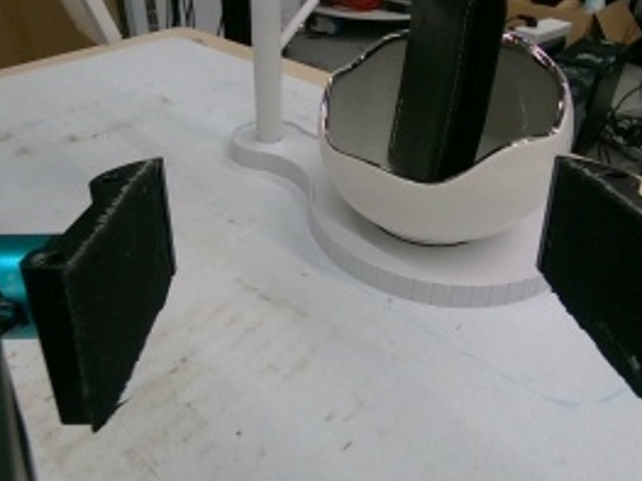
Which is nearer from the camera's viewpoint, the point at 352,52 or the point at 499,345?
the point at 499,345

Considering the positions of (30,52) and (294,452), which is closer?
(294,452)

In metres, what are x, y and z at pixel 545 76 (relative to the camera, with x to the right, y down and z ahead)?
(0.115, -0.084, 0.269)

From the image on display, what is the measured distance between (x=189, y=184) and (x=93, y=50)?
35.3 centimetres

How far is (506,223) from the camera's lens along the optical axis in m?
0.271

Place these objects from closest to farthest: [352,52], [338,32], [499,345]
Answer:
1. [499,345]
2. [352,52]
3. [338,32]

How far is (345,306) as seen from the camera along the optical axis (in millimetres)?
279

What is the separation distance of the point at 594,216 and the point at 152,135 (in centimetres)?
39.4

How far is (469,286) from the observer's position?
0.274 m

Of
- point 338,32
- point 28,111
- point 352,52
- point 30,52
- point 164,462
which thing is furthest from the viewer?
point 338,32

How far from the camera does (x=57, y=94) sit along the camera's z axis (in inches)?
19.61

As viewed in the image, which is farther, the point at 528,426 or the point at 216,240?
the point at 216,240

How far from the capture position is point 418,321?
0.271 m

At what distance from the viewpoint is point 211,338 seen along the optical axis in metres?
0.260

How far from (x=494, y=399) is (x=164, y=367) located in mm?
148

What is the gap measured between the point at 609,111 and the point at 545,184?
1729 mm

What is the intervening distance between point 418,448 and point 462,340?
0.064 meters

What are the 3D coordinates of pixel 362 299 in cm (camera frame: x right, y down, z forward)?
(2.2, 3.1, 28.3)

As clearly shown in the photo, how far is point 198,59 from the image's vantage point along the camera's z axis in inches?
22.81

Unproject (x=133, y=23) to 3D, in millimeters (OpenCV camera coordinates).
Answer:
(-673, -779, 1855)

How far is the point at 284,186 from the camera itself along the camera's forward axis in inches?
14.64

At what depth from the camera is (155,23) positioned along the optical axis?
1.905 metres

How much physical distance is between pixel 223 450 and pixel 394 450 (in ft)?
0.223
